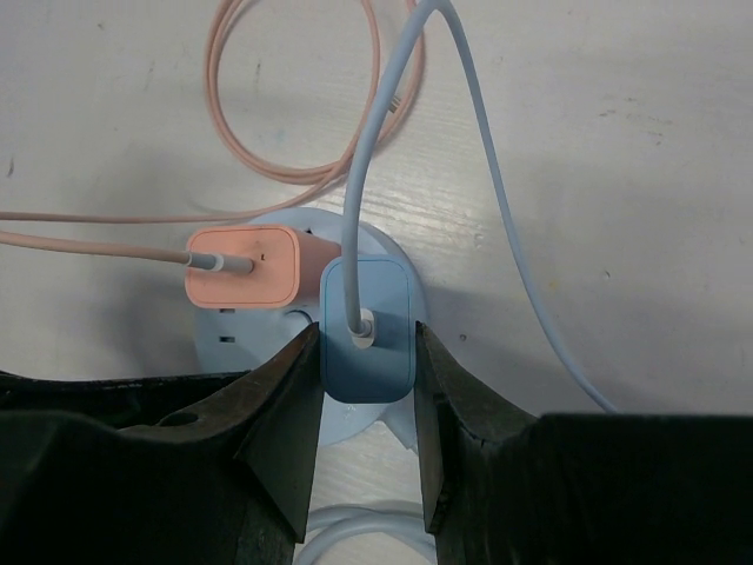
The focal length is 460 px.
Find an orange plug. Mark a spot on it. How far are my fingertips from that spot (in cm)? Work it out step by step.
Where the fingertips would meet: at (369, 338), depth ≈ 14.9 cm
Orange plug: at (291, 258), depth ≈ 13.9 cm
Ahead = object depth - fingertip depth = 13.9 - 14.9 = -1.0 cm
Right of the fingertips ≈ -2.3 cm
Down from the fingertips ≈ -2.5 cm
Distance = sqrt(ahead^2 + right^2 + down^2) = sqrt((-1.0)^2 + (-2.3)^2 + (-2.5)^2) = 3.5 cm
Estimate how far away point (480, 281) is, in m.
0.199
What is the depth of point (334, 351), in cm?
13.3
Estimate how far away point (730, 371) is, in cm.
17.5
